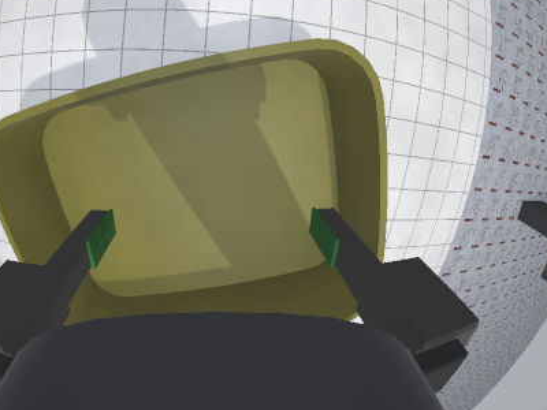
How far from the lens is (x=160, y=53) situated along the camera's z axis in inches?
7.15

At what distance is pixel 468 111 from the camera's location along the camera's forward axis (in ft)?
0.828

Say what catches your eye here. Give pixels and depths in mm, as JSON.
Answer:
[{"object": "bin", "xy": [203, 179], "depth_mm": 224}]

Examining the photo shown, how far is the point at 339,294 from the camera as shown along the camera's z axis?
23.5cm

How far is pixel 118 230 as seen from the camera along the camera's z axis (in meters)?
0.228

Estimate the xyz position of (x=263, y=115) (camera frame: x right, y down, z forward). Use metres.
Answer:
(-0.007, -0.067, 0.213)

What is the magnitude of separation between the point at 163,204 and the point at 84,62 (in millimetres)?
133

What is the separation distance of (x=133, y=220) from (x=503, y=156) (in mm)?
1792

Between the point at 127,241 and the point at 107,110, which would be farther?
the point at 127,241

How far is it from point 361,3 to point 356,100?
0.101 meters

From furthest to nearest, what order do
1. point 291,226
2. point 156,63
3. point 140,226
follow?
1. point 291,226
2. point 140,226
3. point 156,63

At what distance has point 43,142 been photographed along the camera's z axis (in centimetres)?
18.4

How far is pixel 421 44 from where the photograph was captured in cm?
21.6

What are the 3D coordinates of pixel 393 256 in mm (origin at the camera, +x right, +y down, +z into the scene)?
(131, 57, 300)

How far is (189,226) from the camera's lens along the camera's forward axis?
0.780ft

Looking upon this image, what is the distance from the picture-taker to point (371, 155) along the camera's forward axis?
6.80 inches

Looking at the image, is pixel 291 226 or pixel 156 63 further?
pixel 291 226

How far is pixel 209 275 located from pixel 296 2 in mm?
244
